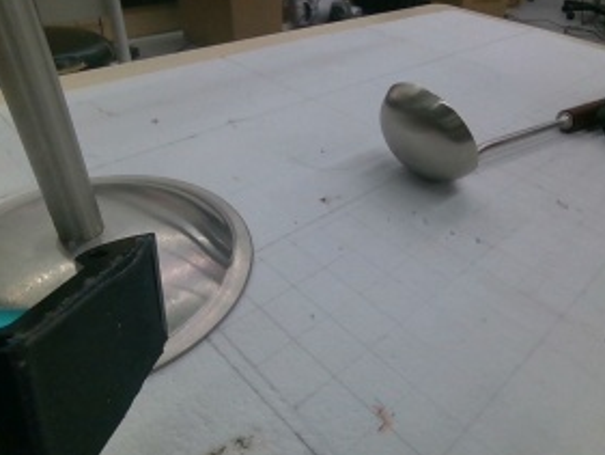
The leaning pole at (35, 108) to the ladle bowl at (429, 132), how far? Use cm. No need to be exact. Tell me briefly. It comes to 19 cm.
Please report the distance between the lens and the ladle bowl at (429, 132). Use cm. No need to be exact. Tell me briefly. Approximately 26 cm.
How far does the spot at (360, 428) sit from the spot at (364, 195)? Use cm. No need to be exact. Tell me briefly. It comes to 15 cm.
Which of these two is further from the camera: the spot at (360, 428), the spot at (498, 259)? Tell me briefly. The spot at (498, 259) is the more distant one.
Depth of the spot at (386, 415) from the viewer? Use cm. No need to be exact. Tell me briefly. 17 cm from the camera.
